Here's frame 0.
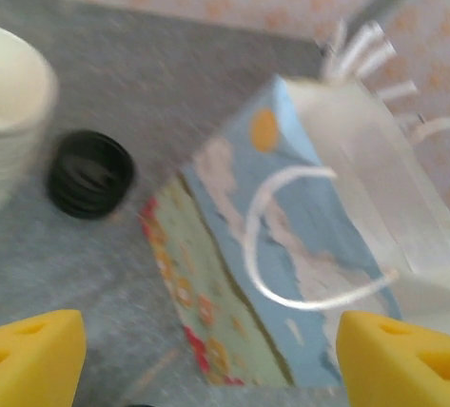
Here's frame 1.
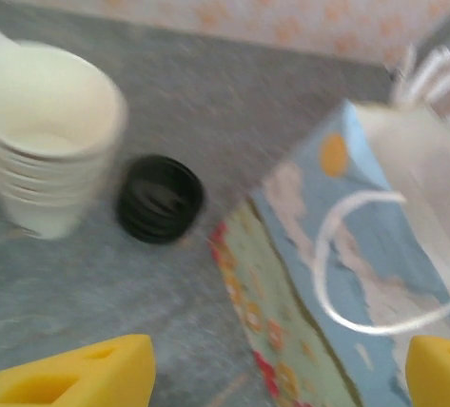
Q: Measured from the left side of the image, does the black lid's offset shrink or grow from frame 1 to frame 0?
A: shrink
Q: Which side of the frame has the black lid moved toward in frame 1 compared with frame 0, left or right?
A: right
